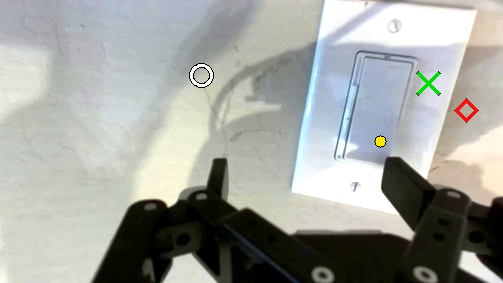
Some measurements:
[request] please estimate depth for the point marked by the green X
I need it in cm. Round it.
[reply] ~16 centimetres
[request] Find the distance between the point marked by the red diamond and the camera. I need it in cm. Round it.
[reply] ~17 centimetres
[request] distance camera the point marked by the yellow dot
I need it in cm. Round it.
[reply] ~17 centimetres
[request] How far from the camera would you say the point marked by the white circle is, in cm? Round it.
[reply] ~19 centimetres
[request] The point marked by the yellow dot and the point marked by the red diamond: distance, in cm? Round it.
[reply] ~5 centimetres
